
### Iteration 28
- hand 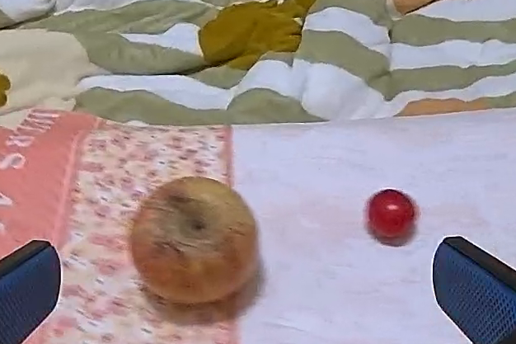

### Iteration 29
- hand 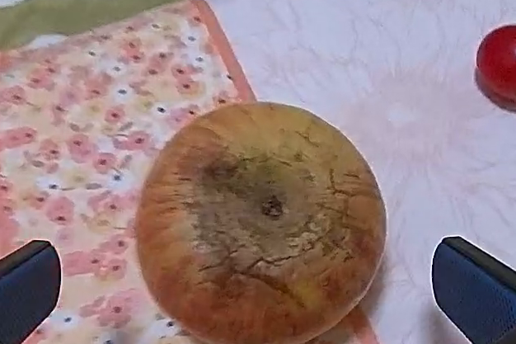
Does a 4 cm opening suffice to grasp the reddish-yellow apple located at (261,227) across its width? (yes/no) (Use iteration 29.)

no

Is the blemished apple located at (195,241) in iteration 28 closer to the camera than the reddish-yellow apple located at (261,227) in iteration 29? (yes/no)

no

